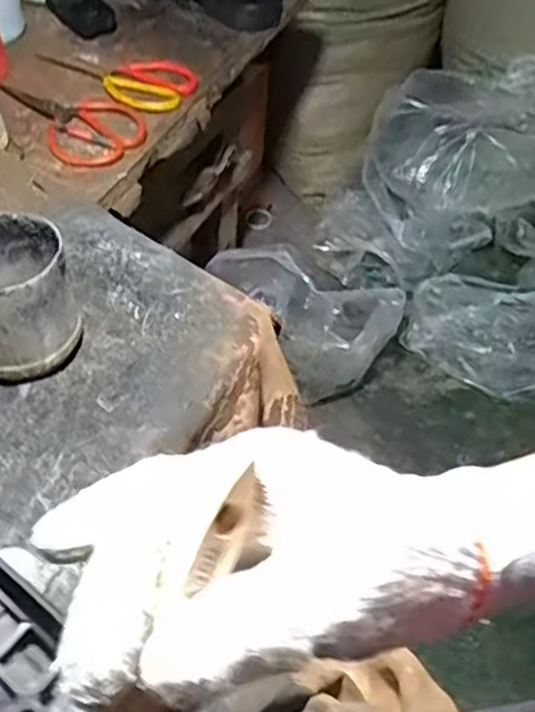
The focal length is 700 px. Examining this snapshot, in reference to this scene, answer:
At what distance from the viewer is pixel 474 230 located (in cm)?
144.2

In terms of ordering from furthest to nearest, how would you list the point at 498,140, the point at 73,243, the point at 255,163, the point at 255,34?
the point at 255,163, the point at 498,140, the point at 255,34, the point at 73,243

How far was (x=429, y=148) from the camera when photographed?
4.386 ft

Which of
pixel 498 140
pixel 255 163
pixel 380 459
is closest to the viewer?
pixel 380 459

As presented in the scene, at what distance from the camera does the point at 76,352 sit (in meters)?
0.528

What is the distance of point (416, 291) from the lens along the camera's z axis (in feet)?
4.569

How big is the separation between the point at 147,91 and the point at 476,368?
0.735 meters

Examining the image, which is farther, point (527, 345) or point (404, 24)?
point (404, 24)

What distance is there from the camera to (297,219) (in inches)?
59.70

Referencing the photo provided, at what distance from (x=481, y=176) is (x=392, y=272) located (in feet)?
0.781

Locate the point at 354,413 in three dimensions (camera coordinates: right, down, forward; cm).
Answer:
(14.5, 9.8, 119.6)

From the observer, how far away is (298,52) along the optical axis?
144.1cm

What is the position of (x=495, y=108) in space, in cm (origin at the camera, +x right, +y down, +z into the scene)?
(41.7, -45.5, 134.6)

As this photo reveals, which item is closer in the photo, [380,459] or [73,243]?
[73,243]

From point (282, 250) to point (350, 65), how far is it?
0.603 m

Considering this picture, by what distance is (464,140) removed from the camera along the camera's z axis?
132.5 centimetres

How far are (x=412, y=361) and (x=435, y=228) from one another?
0.303 metres

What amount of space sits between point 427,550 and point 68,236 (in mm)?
482

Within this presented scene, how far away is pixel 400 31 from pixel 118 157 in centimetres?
89.9

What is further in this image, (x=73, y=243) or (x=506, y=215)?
(x=506, y=215)

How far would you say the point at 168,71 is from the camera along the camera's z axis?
33.98 inches

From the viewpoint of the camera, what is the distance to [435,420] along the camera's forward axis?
119.8 centimetres

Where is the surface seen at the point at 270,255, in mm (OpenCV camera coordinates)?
(3, -151, 1071)
